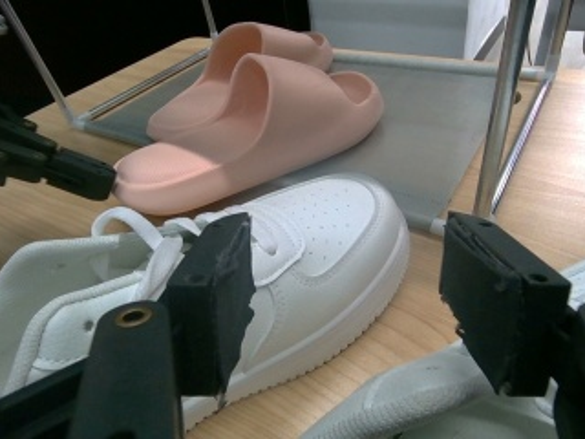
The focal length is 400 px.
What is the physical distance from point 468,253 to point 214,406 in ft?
0.545

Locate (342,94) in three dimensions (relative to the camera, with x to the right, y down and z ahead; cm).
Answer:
(4.5, -11.1, 35.0)

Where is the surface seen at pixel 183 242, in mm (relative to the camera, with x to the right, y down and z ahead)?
(-51, 11, 189)

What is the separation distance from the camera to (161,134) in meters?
0.388

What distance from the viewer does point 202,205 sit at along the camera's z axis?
0.312 m

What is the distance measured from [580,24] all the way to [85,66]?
166.8cm

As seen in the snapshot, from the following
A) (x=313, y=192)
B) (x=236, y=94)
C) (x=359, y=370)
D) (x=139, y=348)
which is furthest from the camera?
(x=236, y=94)

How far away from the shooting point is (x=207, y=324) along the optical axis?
73 millimetres

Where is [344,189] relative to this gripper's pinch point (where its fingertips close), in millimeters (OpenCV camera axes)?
(16, -24, 118)

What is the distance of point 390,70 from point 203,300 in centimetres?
45.5

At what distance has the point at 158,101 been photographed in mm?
515

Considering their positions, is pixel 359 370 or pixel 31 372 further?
pixel 359 370

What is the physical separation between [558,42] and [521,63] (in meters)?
0.284

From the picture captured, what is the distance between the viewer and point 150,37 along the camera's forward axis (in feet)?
4.537

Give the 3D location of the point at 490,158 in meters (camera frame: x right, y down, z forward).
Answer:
(0.107, -0.033, 0.208)

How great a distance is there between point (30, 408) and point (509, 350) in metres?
0.081

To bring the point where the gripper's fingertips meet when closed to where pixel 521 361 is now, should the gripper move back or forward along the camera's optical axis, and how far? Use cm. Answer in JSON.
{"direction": "back", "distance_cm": 4.1}

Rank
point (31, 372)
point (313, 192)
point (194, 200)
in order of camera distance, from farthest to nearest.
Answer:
point (194, 200) → point (313, 192) → point (31, 372)

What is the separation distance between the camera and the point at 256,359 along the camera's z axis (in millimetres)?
185

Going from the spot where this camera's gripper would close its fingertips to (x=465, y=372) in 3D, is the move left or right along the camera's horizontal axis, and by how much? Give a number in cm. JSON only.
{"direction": "right", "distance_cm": 2.1}

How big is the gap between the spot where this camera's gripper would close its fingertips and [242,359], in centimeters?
9.6

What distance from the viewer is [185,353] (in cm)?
7.4

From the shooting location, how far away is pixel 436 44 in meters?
1.632

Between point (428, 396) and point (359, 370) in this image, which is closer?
point (428, 396)

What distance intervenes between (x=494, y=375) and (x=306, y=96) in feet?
0.905

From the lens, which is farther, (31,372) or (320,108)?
(320,108)

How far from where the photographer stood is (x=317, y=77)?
33.3 centimetres
